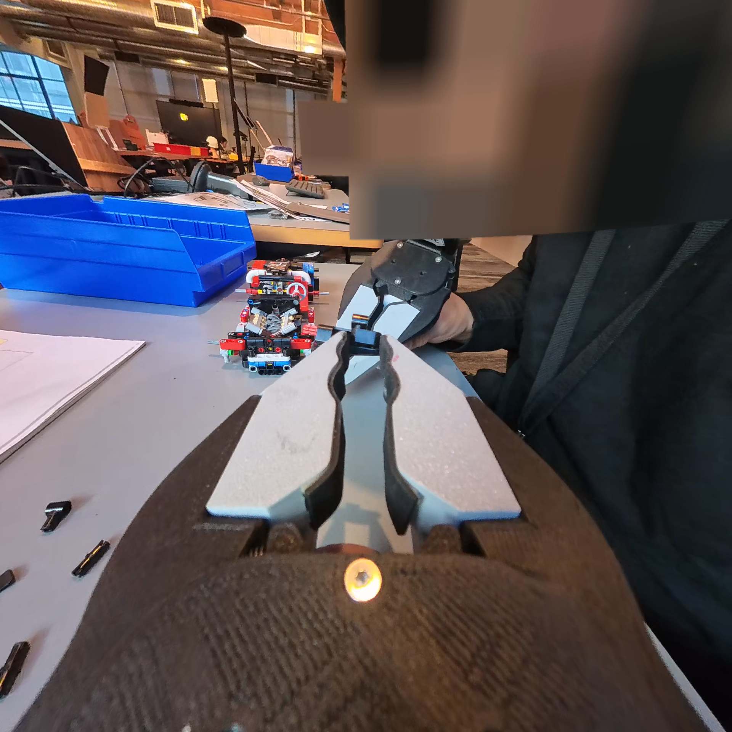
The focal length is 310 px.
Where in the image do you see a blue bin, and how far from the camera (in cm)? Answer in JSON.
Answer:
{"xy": [118, 246], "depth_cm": 37.4}

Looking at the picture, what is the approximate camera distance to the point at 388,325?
0.858 feet

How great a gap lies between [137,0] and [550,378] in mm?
7768

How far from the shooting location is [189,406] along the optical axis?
0.843 feet

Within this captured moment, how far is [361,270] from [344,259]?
427 millimetres

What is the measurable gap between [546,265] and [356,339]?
0.212m

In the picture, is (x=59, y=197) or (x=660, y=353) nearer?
(x=660, y=353)

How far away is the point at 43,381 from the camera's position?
26.4cm

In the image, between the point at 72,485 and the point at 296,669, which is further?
the point at 72,485

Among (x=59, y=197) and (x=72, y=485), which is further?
(x=59, y=197)

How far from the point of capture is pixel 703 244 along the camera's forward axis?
166 mm

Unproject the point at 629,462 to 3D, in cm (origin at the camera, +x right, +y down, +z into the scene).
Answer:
(15.7, 5.8, 18.4)

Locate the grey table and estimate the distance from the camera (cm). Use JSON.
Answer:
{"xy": [166, 416], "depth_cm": 24.6}

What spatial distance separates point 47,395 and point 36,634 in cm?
18.9

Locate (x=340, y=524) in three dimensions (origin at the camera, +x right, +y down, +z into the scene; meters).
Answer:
(-0.015, 0.095, 0.184)

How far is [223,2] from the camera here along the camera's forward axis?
4807mm

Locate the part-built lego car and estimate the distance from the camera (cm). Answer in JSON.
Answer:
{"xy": [273, 317], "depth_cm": 34.3}

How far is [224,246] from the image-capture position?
56.1 centimetres

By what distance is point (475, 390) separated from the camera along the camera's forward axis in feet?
1.110

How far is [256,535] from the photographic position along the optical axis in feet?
0.198
